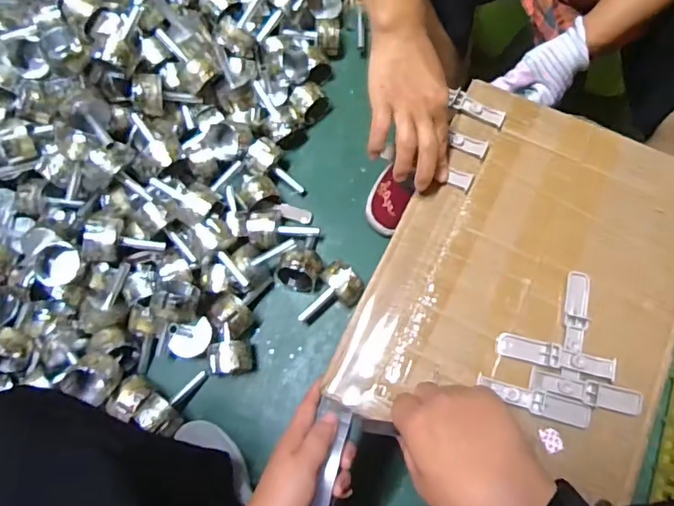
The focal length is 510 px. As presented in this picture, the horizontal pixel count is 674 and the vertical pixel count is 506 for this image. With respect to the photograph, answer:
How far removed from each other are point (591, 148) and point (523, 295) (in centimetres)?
18.3

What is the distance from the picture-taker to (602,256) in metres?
0.494

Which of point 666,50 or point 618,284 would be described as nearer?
point 618,284

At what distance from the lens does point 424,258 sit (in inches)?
19.71

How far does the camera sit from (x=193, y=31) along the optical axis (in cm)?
80.9

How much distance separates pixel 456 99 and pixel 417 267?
0.189 metres

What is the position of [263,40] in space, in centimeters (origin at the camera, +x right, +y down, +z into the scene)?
(-12.8, -37.1, 87.2)

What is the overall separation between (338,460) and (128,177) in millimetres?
538

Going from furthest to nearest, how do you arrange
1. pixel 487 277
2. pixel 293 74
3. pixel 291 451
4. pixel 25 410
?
pixel 293 74 > pixel 487 277 > pixel 291 451 > pixel 25 410

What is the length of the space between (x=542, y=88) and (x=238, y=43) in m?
0.498

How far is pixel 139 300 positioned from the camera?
760 millimetres

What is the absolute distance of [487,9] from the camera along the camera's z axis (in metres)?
0.892

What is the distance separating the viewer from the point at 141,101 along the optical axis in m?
0.784

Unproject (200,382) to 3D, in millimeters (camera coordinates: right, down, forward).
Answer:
(-202, 191, 778)

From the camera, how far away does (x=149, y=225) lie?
745 millimetres

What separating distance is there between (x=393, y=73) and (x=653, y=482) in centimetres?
67.1

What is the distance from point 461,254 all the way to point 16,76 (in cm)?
76.4

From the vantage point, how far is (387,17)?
1.487 ft

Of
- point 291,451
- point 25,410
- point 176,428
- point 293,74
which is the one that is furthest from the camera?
point 293,74

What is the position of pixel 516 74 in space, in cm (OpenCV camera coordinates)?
(21.1, -21.0, 57.9)

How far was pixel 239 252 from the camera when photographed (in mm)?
769

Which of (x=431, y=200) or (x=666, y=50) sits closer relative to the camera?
(x=431, y=200)

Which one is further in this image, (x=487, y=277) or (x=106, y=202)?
(x=106, y=202)
